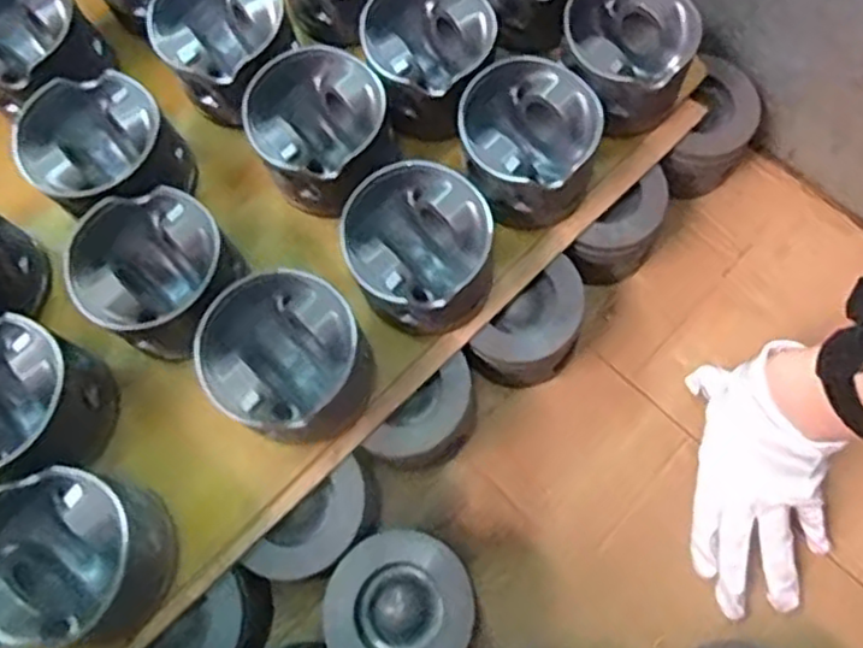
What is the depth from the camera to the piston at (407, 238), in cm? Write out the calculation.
Opposite edges: (416, 160), (416, 336)
Physical size parallel to the image plane: about 11.1 cm
Size in the image = 336 - 160 = 176 px
Focal length: about 800 px
Depth = focal length * physical size / size in the image = 800 * 11.1 / 176 = 50.5 cm
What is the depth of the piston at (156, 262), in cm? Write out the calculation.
Opposite edges: (84, 215), (212, 302)
Physical size parallel to the image plane: about 9.7 cm
Size in the image = sqrt((212 - 84)^2 + (302 - 215)^2) = 155 px
Depth = focal length * physical size / size in the image = 800 * 9.7 / 155 = 50.1 cm
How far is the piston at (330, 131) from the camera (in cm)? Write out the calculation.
Opposite edges: (266, 65), (370, 175)
Physical size parallel to the image plane: about 10.2 cm
Size in the image = sqrt((370 - 266)^2 + (175 - 65)^2) = 151 px
Depth = focal length * physical size / size in the image = 800 * 10.2 / 151 = 54.0 cm
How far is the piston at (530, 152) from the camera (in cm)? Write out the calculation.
Opposite edges: (528, 55), (528, 229)
Physical size parallel to the image plane: about 11.5 cm
Size in the image = 229 - 55 = 174 px
Depth = focal length * physical size / size in the image = 800 * 11.5 / 174 = 52.9 cm
